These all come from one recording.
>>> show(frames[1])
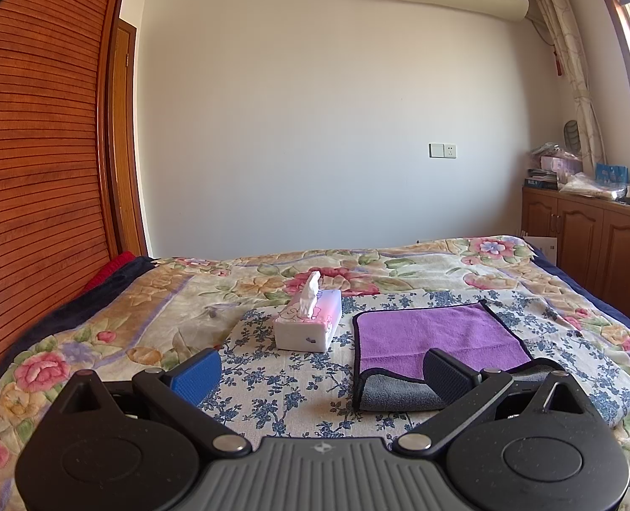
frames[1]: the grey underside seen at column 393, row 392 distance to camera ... 32.8 cm
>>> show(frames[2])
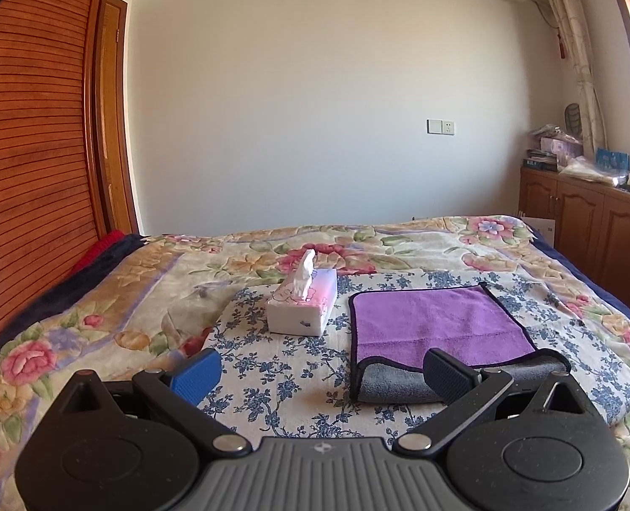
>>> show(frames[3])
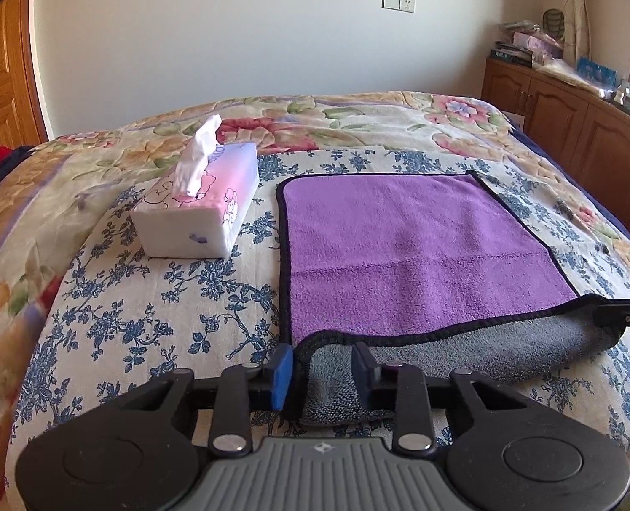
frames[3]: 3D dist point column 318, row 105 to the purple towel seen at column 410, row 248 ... 57.7 cm
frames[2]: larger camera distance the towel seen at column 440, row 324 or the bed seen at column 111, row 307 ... The bed
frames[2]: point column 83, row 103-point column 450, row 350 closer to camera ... Point column 450, row 350
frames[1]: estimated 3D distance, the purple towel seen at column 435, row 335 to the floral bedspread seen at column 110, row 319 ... 68.4 cm
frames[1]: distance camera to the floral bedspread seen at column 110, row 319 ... 60.0 cm
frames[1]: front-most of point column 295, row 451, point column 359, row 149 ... Point column 295, row 451
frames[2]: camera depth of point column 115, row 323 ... 52.7 cm
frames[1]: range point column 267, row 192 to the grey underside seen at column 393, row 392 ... 157.7 cm
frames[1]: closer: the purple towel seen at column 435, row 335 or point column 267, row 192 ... The purple towel seen at column 435, row 335
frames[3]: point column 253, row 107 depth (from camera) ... 69.5 cm
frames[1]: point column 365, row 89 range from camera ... 159.6 cm
